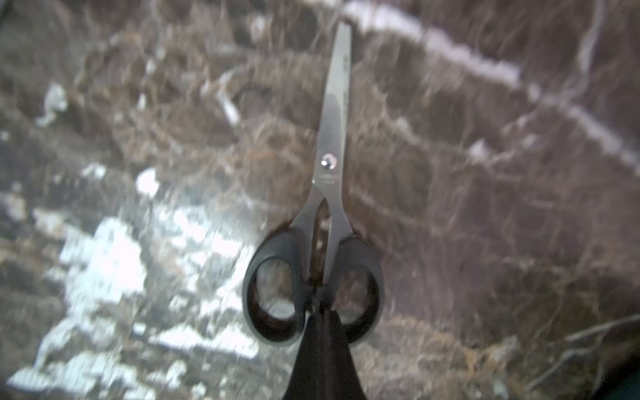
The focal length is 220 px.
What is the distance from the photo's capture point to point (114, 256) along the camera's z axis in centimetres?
9.3

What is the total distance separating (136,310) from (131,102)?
0.269 ft

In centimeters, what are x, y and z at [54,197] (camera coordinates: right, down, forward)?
(-10.0, -0.1, 8.5)

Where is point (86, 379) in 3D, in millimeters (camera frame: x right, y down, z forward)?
(-112, 82, 109)

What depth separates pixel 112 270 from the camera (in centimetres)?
9.4

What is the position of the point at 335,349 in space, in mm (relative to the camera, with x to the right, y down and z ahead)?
(6, 46, 74)

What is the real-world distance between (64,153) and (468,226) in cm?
15.8

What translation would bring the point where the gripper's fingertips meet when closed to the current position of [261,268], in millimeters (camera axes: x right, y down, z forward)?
(-25, -23, 1)

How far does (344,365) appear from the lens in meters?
0.069

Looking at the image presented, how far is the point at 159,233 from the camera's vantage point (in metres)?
0.091

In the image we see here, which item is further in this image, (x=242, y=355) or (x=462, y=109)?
(x=242, y=355)

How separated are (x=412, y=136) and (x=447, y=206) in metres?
0.031

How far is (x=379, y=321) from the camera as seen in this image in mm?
106

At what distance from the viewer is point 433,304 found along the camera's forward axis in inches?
4.12

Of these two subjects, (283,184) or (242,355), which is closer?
(283,184)

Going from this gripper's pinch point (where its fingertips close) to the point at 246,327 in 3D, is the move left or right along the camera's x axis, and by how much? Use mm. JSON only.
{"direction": "left", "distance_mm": 33}

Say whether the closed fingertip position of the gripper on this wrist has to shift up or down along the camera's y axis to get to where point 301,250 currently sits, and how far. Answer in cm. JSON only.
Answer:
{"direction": "up", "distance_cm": 3.1}

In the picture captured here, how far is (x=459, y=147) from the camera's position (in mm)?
86

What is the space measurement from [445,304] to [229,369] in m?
0.109

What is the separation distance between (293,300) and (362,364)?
0.051 metres

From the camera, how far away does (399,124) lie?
0.083m

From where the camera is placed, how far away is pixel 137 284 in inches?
3.79

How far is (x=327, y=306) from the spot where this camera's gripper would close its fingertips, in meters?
0.009

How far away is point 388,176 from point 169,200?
0.281 feet
